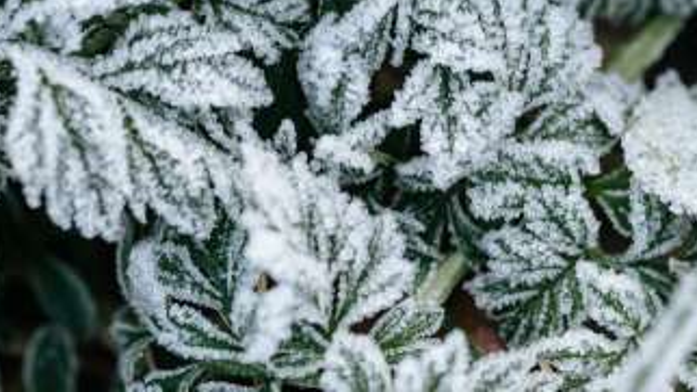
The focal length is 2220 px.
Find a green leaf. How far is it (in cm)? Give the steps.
Pixel: (66, 297)
Edge pixels: (40, 260), (91, 334)
Span in pixels = sqrt((91 - 40)^2 + (334 - 260)^2) = 90 px
Real span ≈ 1.5 cm
Depth = focal length * real span / span in pixels = 2220 * 1.5 / 90 = 37.0 cm
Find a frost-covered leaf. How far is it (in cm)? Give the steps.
Pixel: (102, 152)
Edge pixels: (14, 102), (211, 213)
Span in pixels = sqrt((211 - 14)^2 + (213 - 102)^2) = 226 px
Real span ≈ 2.9 cm
Depth = focal length * real span / span in pixels = 2220 * 2.9 / 226 = 28.5 cm
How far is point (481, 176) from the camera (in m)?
0.32
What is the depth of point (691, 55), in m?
0.38
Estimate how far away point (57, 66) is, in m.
0.29
